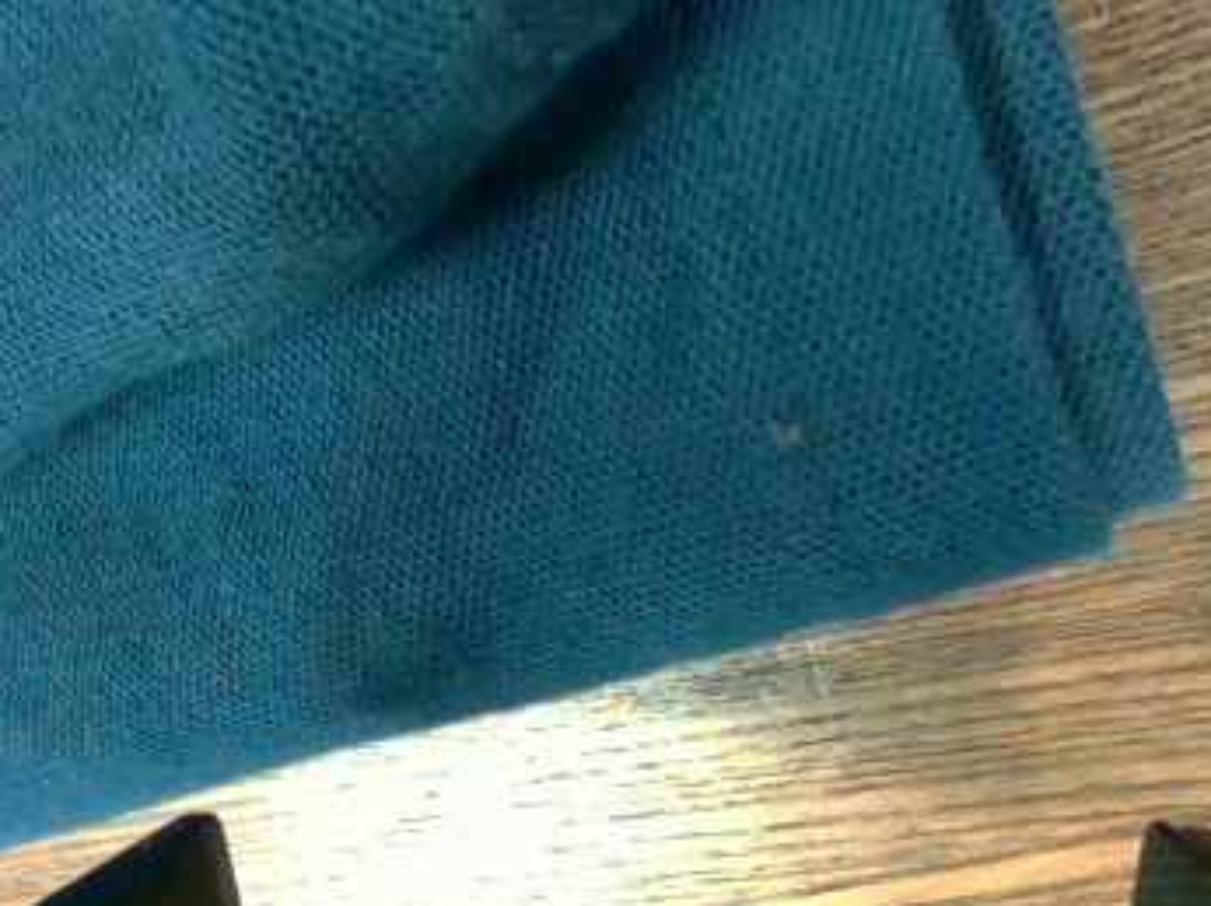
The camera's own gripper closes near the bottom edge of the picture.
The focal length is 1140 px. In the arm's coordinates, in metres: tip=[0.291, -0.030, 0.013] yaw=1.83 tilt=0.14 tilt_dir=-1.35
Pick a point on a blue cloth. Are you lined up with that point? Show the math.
Blue cloth: pixel (428, 379)
Where the gripper would land: (746, 691)
Offset right in the image: about -0.028 m
Offset up in the image: about 0.036 m
Image right, in the arm's axes = (cos(yaw), sin(yaw)) = (cos(1.83), sin(1.83)) = (-0.256, 0.967)
Image up, in the arm's axes = (-sin(yaw), cos(yaw)) = (-0.967, -0.256)
Move = offset right * image right + offset up * image up = -0.028 * (-0.256, 0.967) + 0.036 * (-0.967, -0.256) = (-0.028, -0.036) m
Goal = tip + move = (0.291, -0.030) + (-0.028, -0.036) = (0.263, -0.066) m
Distance to move = sqrt((-0.028)^2 + (-0.036)^2) = 0.046 m
Lined up (within 0.02 m)? 0.046 >= 0.02, so no
